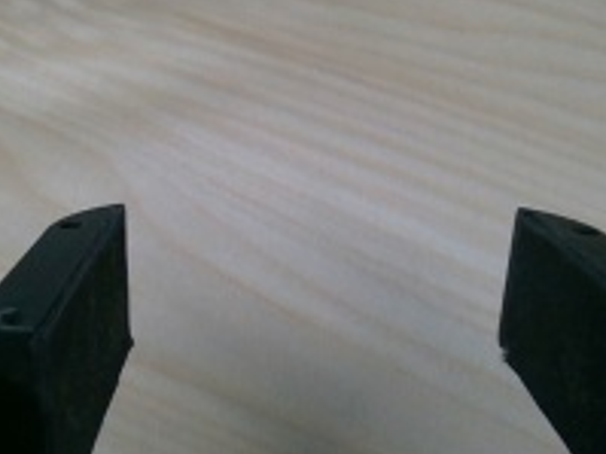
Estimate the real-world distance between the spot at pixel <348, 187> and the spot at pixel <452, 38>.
Estimated: 2.4 inches.
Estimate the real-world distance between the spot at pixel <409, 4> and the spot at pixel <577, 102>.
Estimated: 2.2 inches.
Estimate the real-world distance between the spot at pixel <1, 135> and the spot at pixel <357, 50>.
Estimated: 4.1 inches.
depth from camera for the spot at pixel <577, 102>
7.5 inches or so.
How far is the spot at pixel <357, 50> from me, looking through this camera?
It's 7.6 inches away.
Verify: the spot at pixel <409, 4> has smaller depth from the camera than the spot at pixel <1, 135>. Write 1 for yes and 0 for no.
0
